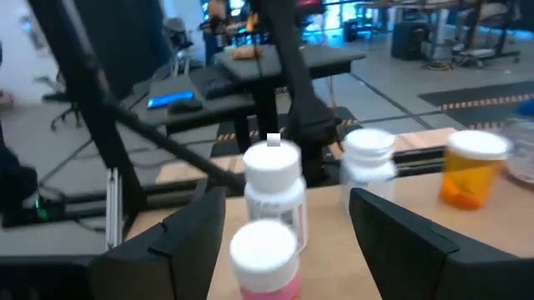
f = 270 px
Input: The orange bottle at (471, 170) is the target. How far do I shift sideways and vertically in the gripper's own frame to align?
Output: 173 mm right; 43 mm down.
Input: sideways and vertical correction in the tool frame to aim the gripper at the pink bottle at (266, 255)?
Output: 10 mm left; 48 mm down.
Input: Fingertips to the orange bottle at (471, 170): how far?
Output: 215 mm.
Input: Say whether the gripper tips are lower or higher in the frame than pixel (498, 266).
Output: Higher.
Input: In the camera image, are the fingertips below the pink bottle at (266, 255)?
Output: No.
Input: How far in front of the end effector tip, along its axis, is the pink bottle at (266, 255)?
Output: 22 mm.
